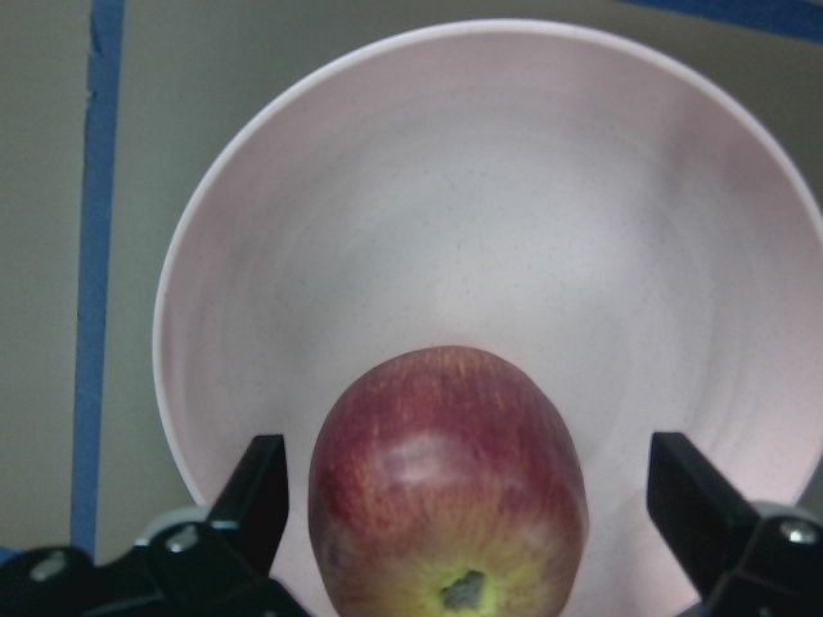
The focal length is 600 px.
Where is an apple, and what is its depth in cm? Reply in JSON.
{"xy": [446, 495], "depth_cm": 13.3}
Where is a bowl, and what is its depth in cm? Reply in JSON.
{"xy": [535, 193], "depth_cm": 17.8}
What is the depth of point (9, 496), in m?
0.224
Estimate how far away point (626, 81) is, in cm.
15.4
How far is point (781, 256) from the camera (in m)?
0.165
